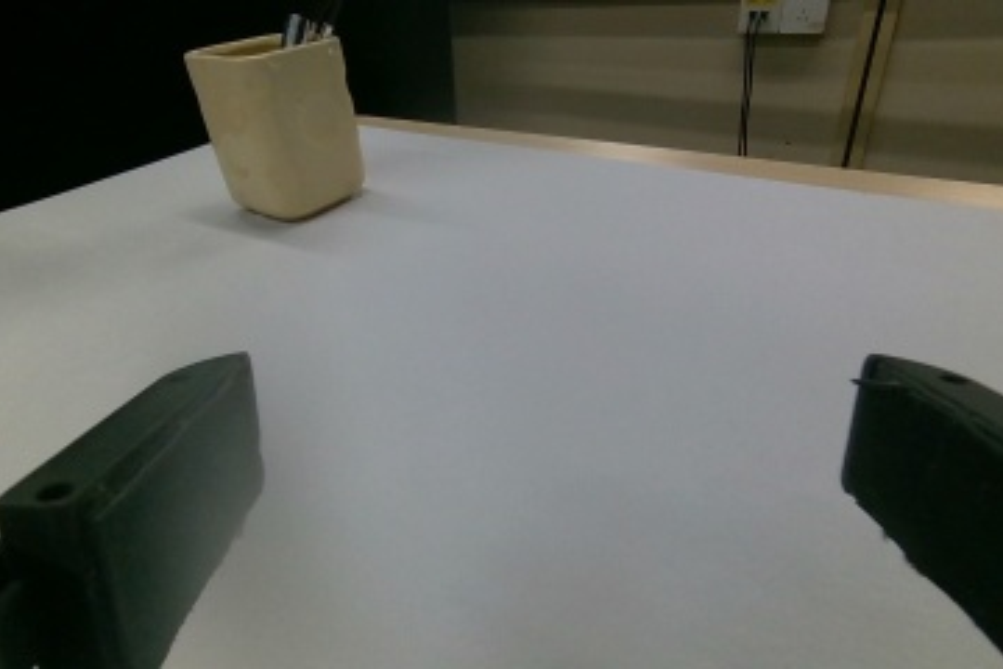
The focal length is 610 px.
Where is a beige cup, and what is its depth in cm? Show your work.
Location: (271, 90)
Edge pixels: (214, 141), (353, 111)
Apparent size = sqrt((353 - 214)^2 + (141 - 111)^2) = 142 px
Physical size ≈ 9.4 cm
Depth = focal length * physical size / apparent size = 610 * 9.4 / 142 = 40.4 cm
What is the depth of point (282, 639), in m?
0.165
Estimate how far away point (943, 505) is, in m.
0.071
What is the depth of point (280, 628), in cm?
16.8
